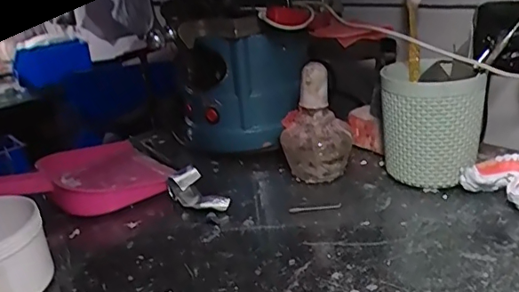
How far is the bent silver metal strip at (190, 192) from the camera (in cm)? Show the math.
Edges: (177, 171), (222, 211)
True size ~ 6.1 cm
Apparent size = sqrt((222 - 177)**2 + (211 - 171)**2) = 60 px
Focal length ~ 500 px
Depth = focal length * true size / apparent size = 500 * 6.1 / 60 = 50.8 cm
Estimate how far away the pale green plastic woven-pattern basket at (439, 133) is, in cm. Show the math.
Edges: (405, 63), (405, 184)
True size ~ 11.8 cm
Apparent size = 184 - 63 = 121 px
Depth = focal length * true size / apparent size = 500 * 11.8 / 121 = 48.8 cm
